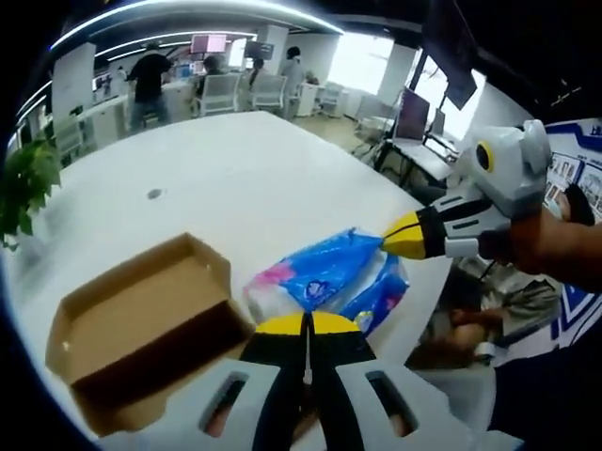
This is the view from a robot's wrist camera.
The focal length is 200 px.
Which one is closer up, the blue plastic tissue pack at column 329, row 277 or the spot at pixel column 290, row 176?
the blue plastic tissue pack at column 329, row 277
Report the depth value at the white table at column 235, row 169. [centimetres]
51.6 cm
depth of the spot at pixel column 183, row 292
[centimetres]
19.8 cm
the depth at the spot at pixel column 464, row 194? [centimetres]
15.8 cm
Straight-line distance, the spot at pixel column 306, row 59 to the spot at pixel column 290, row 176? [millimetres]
5580 mm
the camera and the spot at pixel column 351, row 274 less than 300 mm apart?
yes
